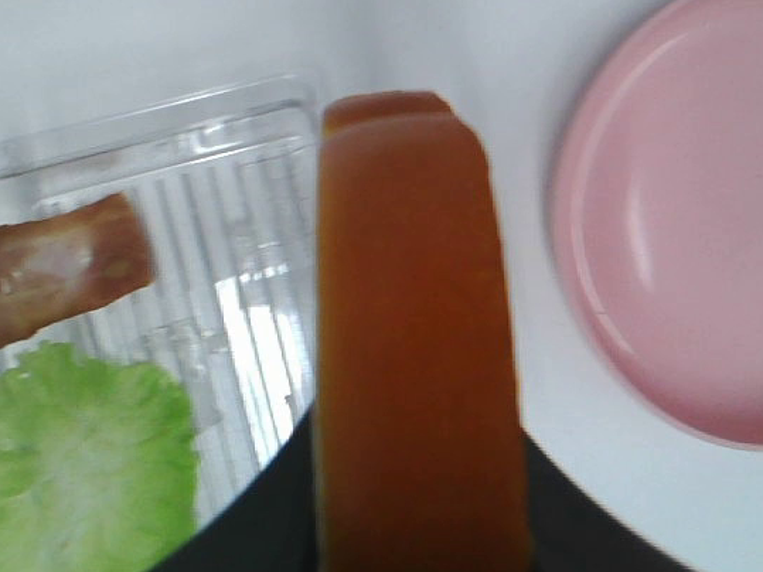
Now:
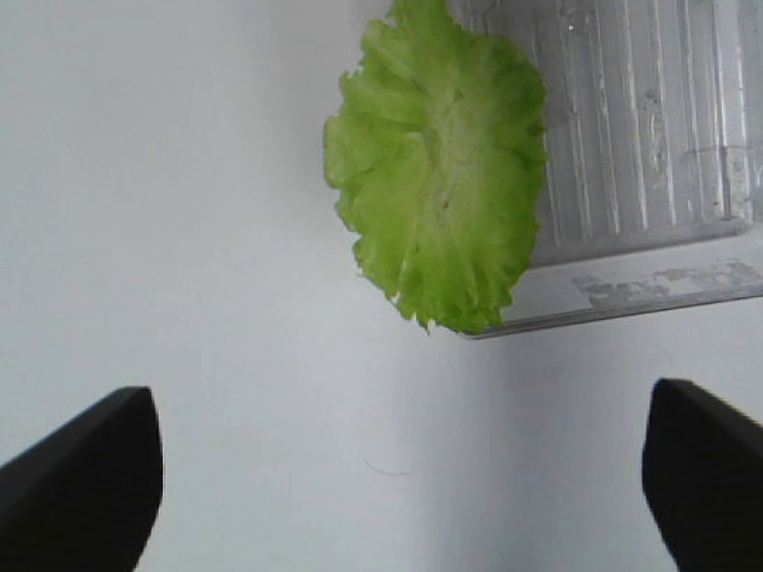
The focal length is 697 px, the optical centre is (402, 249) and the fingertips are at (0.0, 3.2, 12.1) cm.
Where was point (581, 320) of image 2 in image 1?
out of view
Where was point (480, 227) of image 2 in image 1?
[118, 547]
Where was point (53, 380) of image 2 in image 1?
out of view
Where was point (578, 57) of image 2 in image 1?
[218, 372]
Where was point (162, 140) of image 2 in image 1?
out of view
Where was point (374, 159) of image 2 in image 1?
out of view
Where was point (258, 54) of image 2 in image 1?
out of view
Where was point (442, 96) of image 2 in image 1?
[61, 445]
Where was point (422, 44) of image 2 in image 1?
[29, 410]
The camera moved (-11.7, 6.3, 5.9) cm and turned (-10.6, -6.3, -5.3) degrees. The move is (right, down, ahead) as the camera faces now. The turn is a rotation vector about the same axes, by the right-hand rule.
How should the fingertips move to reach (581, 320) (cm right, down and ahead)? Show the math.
In image 1: out of view, so can't triangulate
Depth by eye ≈ 24.2 cm
Right of the camera = (x - centre x) × depth / focal length = (581 - 402) × 24.2 / 697 = 6.2 cm
Down from the camera = (y - centre y) × depth / focal length = (320 - 249) × 24.2 / 697 = 2.5 cm
Offset = (right, down, depth) - fingertips = (6.2, 2.5, 24.2) - (0.0, 3.2, 12.1) = (6.2, -0.7, 12.1) cm
Between the fingers? no
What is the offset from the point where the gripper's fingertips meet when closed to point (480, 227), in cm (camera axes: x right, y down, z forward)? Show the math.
In image 1: (118, 547)
Lens distortion: small
With the camera's turn undone = (118, 547) rotated by (10.6, 6.3, 5.3) degrees = (199, 375)
Shift in x = 199 - 480 = -281 px
Pixels from centre = 199 - 402 = -203 px
Depth = (focal length × move right - pixels from centre × move ahead) / shift = (697 × (-11.7) - (-203) × 5.9) / (-281) = (-8154.9 - (-1197.7)) / (-281) = -6957.2 / (-281) = 24.8 cm
Right of the camera = (x - centre x) × depth / focal length = (480 - 402) × 24.8 / 697 = 2.8 cm
Down from the camera = (y - centre y) × depth / focal length = (227 - 249) × 24.8 / 697 = -0.8 cm
Offset = (right, down, depth) - fingertips = (2.8, -0.8, 24.8) - (0.0, 3.2, 12.1) = (2.8, -4.0, 12.7) cm
Between the fingers? no
